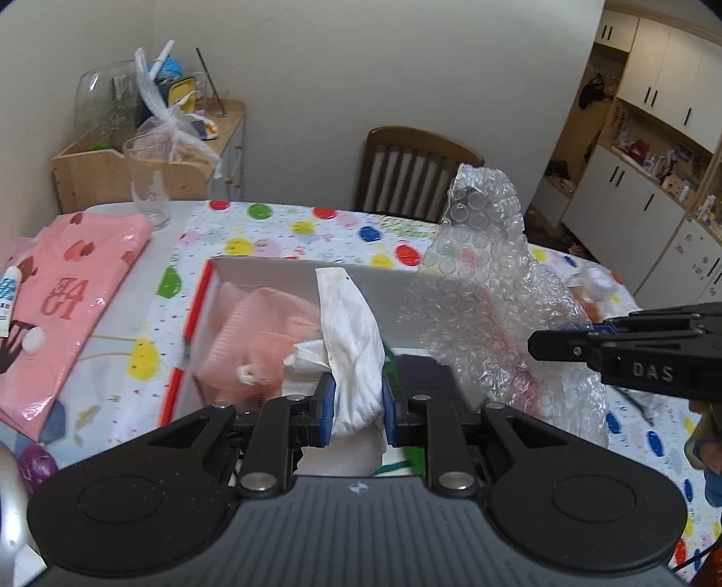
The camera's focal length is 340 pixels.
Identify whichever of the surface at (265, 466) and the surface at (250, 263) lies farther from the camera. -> the surface at (250, 263)
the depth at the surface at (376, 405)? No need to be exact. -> 13 cm
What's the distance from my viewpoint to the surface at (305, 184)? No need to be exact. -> 121 cm
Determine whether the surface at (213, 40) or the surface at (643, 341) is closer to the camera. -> the surface at (643, 341)
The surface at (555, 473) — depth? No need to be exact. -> 5 cm
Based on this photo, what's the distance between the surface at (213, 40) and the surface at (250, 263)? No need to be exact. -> 98 cm
